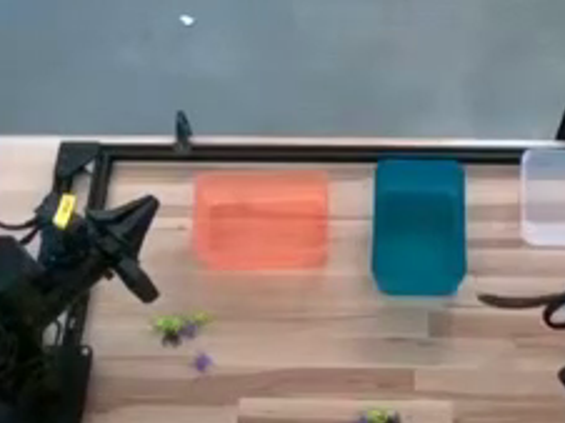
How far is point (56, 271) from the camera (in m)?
0.887
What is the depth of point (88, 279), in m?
0.906
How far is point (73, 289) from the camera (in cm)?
89.8
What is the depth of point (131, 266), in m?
0.879
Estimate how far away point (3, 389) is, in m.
0.913
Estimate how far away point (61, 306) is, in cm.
89.8
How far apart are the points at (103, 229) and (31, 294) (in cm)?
12.9
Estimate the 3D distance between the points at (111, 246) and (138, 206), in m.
0.067
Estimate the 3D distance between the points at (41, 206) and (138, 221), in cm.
10.9
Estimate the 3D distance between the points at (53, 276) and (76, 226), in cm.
7.2
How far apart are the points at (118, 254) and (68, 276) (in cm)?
5.9
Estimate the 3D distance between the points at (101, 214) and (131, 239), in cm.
4.4
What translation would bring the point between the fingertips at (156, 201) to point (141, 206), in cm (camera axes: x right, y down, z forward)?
-1.5, 0.7, -1.1
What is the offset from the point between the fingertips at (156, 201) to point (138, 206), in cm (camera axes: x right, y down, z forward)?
-1.7, 0.7, -1.3
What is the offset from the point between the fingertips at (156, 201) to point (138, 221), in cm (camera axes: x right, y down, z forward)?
-1.3, 2.6, -2.7
